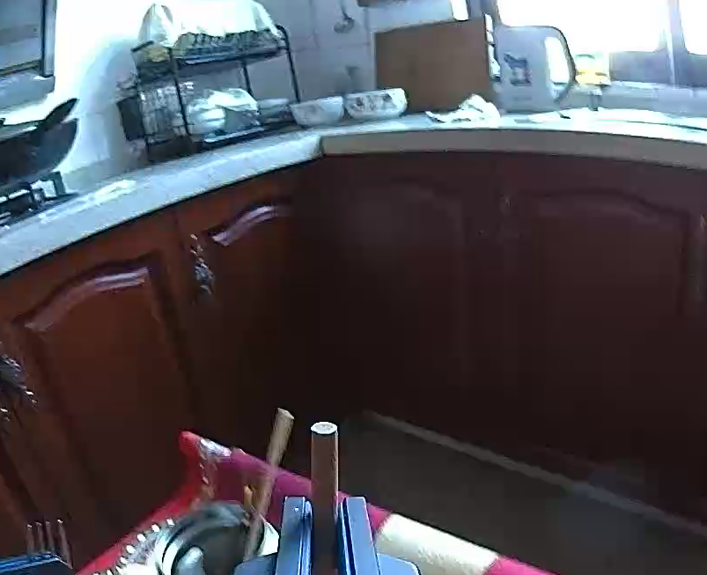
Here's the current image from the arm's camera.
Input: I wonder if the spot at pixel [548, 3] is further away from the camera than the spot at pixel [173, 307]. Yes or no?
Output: yes
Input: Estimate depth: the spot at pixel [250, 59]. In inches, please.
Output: ~58.3 in
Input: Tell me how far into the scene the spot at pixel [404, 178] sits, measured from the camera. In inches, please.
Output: ~42.4 in
